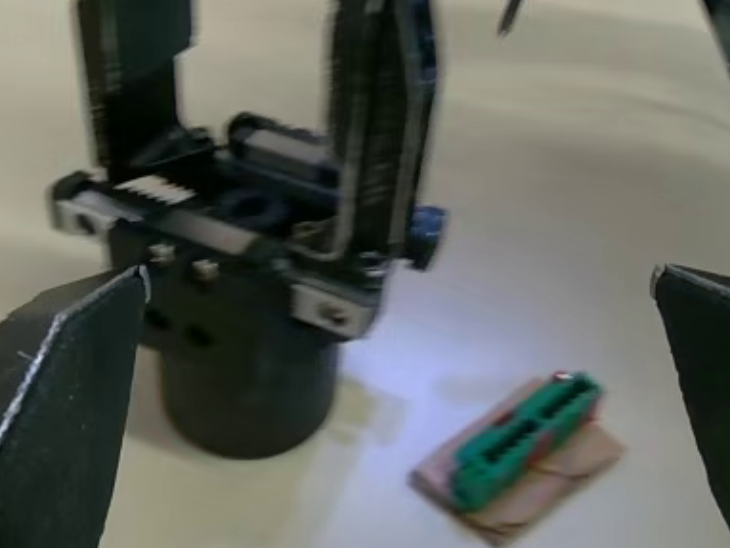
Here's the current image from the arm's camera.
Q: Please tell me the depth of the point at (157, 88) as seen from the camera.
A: 16.8 cm.
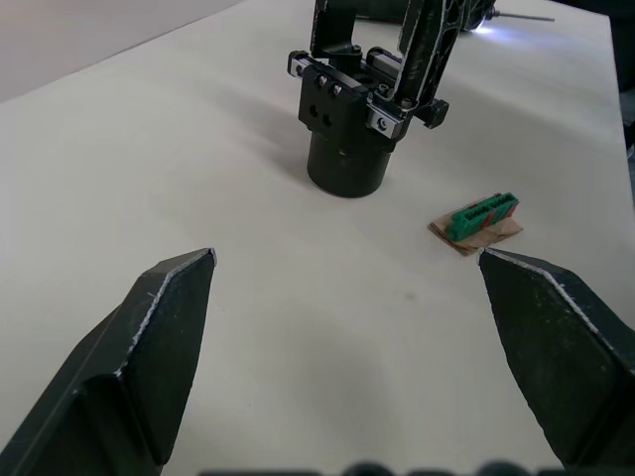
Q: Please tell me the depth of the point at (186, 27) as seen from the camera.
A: 35.9 cm.
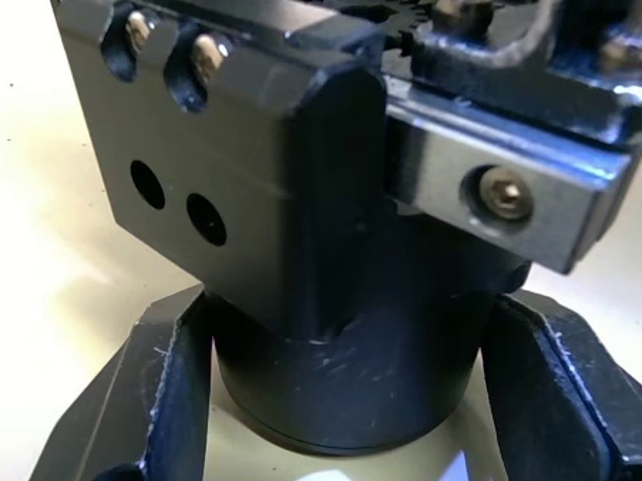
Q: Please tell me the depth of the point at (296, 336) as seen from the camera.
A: 6.3 cm.
